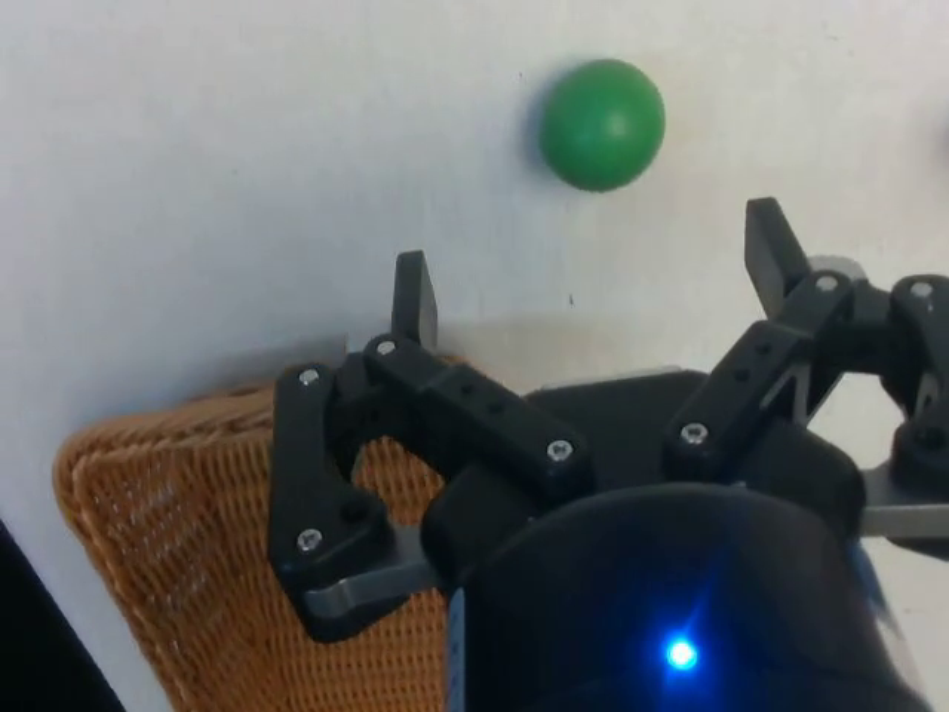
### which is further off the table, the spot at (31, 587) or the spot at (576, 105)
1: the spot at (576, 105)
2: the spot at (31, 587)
1

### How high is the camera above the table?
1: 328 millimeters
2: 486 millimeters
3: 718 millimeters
1

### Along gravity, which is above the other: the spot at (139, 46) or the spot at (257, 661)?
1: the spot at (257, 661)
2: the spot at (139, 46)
1

